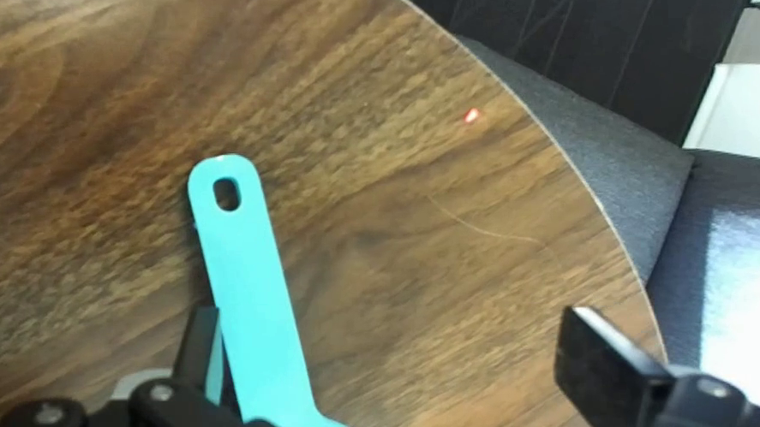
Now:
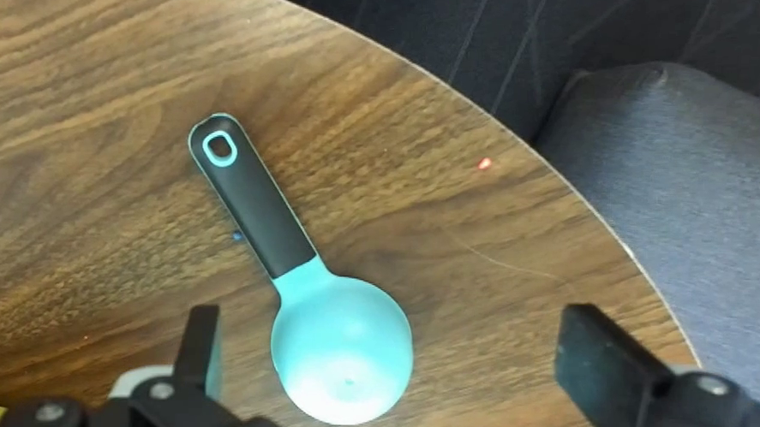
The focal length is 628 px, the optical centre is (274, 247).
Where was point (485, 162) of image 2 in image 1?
[472, 113]
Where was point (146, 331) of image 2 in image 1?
[62, 386]
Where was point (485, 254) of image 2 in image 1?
[471, 223]
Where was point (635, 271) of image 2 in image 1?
[604, 224]
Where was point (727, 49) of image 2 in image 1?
[483, 23]
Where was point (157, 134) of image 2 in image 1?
[59, 94]
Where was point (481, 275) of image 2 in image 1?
[467, 248]
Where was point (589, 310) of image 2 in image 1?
on the gripper
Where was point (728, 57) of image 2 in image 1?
[484, 31]
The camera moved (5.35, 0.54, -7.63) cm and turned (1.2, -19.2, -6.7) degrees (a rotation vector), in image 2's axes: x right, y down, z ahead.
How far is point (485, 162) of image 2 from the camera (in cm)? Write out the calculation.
Same point in image 1: (472, 113)
Lens distortion: small
With the camera's turn undone = (472, 113) rotated by (-1.2, 19.2, 6.7) degrees = (758, 145)
Parallax in x = 758 − 485 = 273 px
Pixels from centre = 758 − 274 = 484 px
Depth = (focal length × move right − pixels from centre × move ahead) ÷ parallax = (628 × 5.35 − 484 × (-7.63)) ÷ 273 = (3359.8 − (-3692.92)) ÷ 273 = 7052.72 ÷ 273 = 25.8 cm
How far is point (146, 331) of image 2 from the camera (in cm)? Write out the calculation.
Same point in image 1: (62, 386)
Lens distortion: small
With the camera's turn undone = (62, 386) rotated by (-1.2, 19.2, 6.7) degrees = (265, 379)
Parallax in x = 265 − 146 = 119 px
Pixels from centre = 265 − 274 = -9 px
Depth = (focal length × move right − pixels from centre × move ahead) ÷ parallax = (628 × 5.35 − (-9) × (-7.63)) ÷ 119 = (3359.8 − 68.67) ÷ 119 = 3291.13 ÷ 119 = 27.7 cm
